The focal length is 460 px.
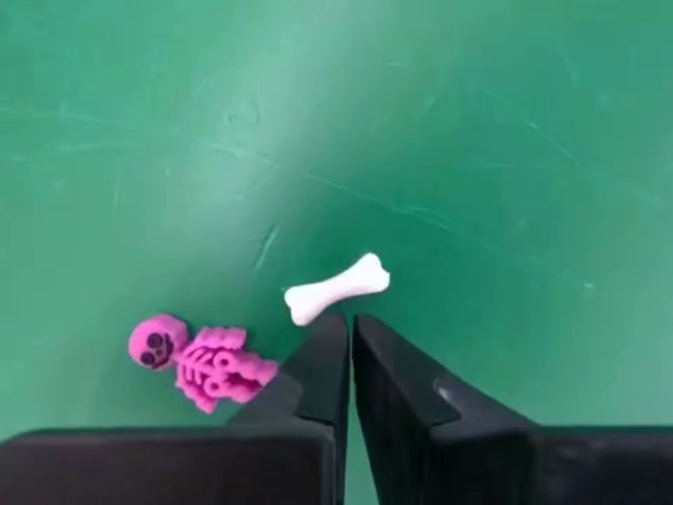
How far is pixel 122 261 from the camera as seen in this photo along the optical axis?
0.086 metres

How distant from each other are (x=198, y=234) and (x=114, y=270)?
0.058 feet

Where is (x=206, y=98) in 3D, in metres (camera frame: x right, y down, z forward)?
(-0.025, -0.029, 0.085)

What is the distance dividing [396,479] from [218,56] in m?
0.080

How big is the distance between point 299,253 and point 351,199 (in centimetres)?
1.5

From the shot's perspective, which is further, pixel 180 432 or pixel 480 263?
pixel 480 263

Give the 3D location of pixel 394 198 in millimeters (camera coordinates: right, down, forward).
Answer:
(12, -11, 94)

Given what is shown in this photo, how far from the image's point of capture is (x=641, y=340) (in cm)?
10.4

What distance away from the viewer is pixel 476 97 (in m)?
0.094

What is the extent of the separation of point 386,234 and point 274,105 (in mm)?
34

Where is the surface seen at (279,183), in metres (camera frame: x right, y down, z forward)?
(-0.011, -0.014, 0.089)

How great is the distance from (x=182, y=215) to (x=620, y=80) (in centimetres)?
9.1

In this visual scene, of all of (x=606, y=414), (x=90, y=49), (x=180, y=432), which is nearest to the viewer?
(x=180, y=432)

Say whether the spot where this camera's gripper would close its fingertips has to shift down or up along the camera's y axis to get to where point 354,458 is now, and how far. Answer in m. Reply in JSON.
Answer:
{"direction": "down", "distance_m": 0.025}

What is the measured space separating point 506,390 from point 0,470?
0.308 ft

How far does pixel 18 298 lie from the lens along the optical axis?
8.4cm

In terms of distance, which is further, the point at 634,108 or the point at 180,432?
the point at 634,108

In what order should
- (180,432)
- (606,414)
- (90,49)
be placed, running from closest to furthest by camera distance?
(180,432), (90,49), (606,414)

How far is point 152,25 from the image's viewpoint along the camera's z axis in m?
0.082

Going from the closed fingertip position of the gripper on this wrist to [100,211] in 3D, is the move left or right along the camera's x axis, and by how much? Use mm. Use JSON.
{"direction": "left", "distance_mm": 48}

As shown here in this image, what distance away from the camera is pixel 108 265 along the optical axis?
0.281 feet

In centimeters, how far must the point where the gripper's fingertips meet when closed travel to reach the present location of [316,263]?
2.5

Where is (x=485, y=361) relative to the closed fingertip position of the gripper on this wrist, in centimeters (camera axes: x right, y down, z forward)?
(2.9, 0.3, -0.9)

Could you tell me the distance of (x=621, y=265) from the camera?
0.100 meters

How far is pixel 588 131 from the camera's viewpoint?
9.5cm

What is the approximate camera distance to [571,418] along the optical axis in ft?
0.342
